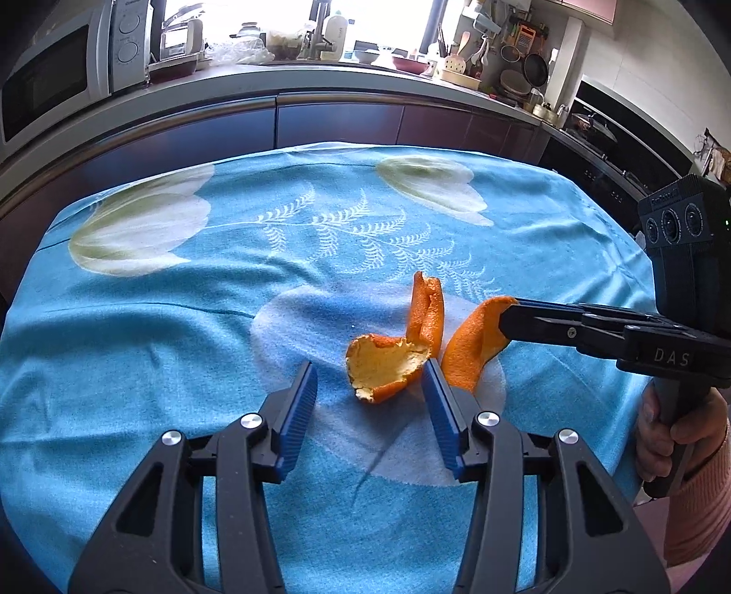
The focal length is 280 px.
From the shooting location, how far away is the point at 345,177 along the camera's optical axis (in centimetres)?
25.3

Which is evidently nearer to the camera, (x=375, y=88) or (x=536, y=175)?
(x=536, y=175)

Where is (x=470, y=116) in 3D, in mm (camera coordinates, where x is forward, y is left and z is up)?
(769, -347, 605)

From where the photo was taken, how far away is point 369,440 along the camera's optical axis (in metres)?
0.114

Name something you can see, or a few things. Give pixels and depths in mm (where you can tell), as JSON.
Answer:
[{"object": "blue tablecloth", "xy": [183, 366], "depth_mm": 117}, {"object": "pink sleeve", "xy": [697, 509]}, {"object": "curled peel", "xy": [473, 347], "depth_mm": 132}, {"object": "upright strip", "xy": [434, 316], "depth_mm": 147}]

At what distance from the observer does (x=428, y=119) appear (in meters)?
0.679

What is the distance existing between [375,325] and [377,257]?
5.9 centimetres

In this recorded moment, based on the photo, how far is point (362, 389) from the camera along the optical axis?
0.395 ft

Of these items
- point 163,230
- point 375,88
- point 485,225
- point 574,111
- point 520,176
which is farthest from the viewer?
point 574,111

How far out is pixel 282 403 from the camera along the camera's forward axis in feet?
0.293

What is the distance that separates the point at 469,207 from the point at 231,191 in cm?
23.4

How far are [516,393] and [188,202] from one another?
28.6 cm

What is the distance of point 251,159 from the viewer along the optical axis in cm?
24.0

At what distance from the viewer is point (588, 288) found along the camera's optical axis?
0.229m

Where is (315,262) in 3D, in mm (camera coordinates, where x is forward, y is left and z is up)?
(180, 35, 21)

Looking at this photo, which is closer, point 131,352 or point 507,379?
point 131,352

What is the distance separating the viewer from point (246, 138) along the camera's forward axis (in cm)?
43.3

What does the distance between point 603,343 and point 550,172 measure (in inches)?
20.30
